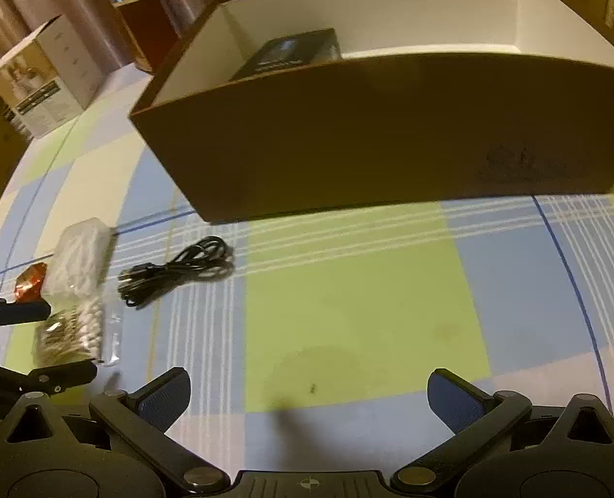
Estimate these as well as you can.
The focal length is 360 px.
what is distance of the surface at (288, 208) to the camera
Give it in millimeters. Roughly is fine.

273 millimetres

Figure out whether the small black box at (290, 57) or the surface at (545, 120) is nearer the camera.

the surface at (545, 120)

What distance is the surface at (572, 105) from the camera at in millimeters? Roughly is fine.

163 millimetres

Along the viewing direction, how far away is the surface at (569, 41) in millimeters? Roughly is fine.

222 millimetres

In the actual world, the small black box at (290, 57) is how far from the surface at (569, 41) in millimeters? Roughly is fine.

257 millimetres

So which is further, the surface at (301, 186) or the surface at (54, 183)?

the surface at (54, 183)

